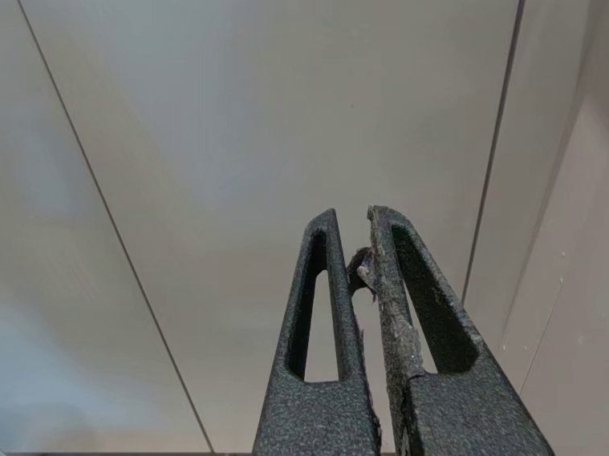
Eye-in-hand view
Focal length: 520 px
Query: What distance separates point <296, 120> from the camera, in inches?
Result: Roughly 17.4 inches.
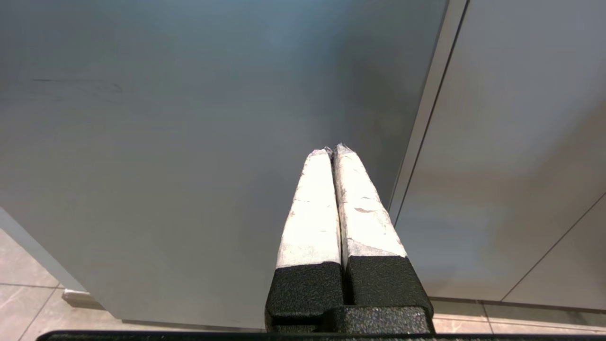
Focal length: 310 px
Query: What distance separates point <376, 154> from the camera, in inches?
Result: Roughly 15.8 inches.
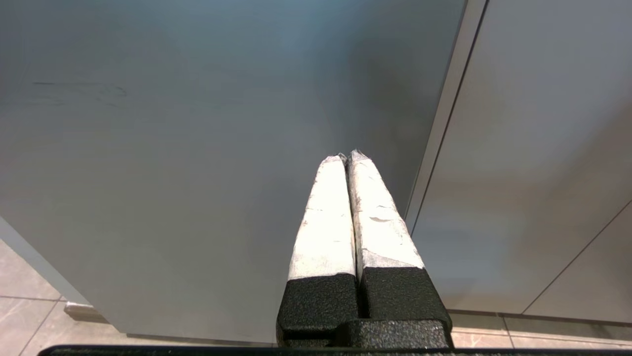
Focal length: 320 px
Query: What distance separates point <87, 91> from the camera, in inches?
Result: Roughly 13.1 inches.
